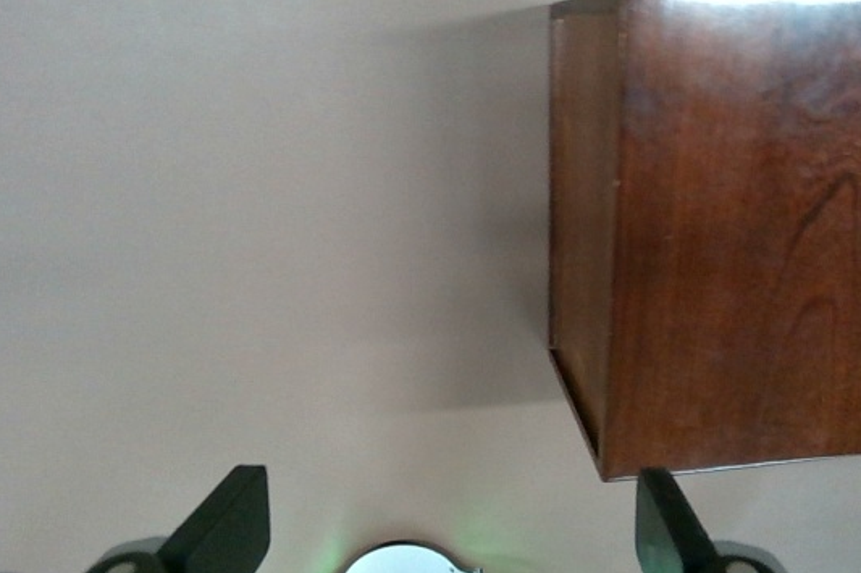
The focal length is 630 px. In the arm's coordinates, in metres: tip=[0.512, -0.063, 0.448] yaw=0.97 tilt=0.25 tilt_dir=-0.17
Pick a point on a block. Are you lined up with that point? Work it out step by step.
Block: at (768, 150)
Going straight down, the gripper lands at: (429, 183)
Error right in the image: about 0.215 m
Error up in the image: about 0.053 m
Image right, in the arm's axes = (cos(yaw), sin(yaw)) = (cos(0.97), sin(0.97)) = (0.565, 0.825)
Image up, in the arm's axes = (-sin(yaw), cos(yaw)) = (-0.825, 0.565)
Move = error right * image right + error up * image up = 0.215 * (0.565, 0.825) + 0.053 * (-0.825, 0.565) = (0.078, 0.207) m
Target = tip + move = (0.512, -0.063) + (0.078, 0.207) = (0.590, 0.144) m
Length of the move = sqrt(0.078^2 + 0.207^2) = 0.221 m
Lined up (within 0.02 m)? 0.221 >= 0.02, so no
